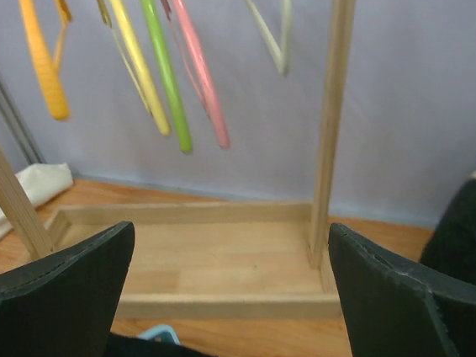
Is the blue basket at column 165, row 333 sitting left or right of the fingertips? left
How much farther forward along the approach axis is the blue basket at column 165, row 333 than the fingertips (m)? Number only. 0.053
